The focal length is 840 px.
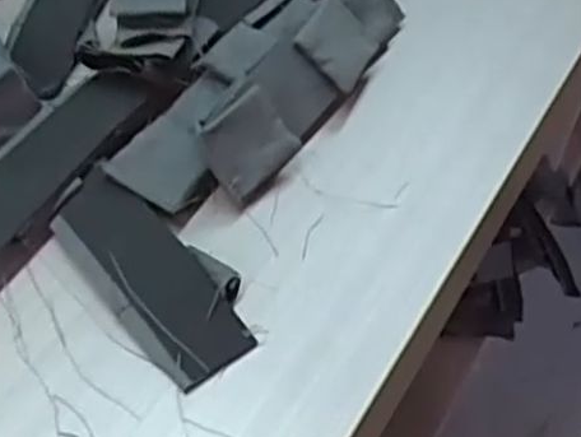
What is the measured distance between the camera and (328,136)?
0.489 meters

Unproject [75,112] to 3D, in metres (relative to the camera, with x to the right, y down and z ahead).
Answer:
(-0.119, -0.059, 0.469)

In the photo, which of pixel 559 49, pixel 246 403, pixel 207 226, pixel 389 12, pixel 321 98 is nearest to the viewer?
pixel 246 403

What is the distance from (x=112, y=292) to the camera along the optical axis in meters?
0.411

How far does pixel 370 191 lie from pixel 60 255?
16.9 centimetres

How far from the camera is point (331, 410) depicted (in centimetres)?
38.4

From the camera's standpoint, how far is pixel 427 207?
1.521 ft

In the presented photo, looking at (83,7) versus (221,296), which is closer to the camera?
(221,296)

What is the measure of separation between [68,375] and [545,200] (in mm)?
847

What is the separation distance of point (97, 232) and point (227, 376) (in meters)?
0.102

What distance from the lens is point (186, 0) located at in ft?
1.663

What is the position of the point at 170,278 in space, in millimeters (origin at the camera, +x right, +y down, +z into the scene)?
(-59, 29, 412)

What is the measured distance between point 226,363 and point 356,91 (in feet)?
0.653

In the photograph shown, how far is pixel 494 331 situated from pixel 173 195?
663 millimetres

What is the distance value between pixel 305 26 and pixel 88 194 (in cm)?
15.9

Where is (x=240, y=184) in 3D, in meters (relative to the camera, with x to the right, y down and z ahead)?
(-0.027, -0.018, 0.450)

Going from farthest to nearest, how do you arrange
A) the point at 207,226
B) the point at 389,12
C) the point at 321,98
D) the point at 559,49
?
the point at 559,49 > the point at 389,12 > the point at 321,98 > the point at 207,226

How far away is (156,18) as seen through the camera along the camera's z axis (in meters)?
0.502

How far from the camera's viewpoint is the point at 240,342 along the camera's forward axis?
0.400 meters

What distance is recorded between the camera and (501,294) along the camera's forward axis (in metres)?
1.007

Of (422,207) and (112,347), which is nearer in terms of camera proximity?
(112,347)

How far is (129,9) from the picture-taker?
0.502 m

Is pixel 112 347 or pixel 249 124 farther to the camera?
pixel 249 124
